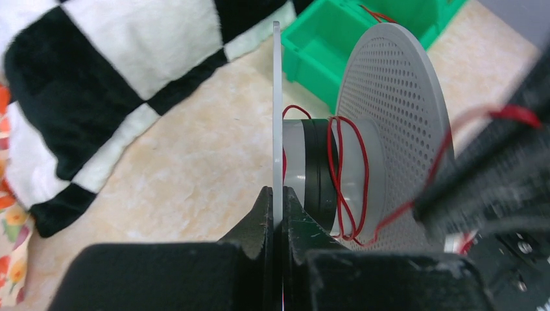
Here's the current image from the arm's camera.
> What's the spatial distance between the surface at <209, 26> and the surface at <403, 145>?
328 mm
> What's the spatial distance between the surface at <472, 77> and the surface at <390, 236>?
475 mm
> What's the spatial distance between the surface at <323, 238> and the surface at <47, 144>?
380 mm
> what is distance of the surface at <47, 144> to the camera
329 mm
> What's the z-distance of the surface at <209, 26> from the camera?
377 mm
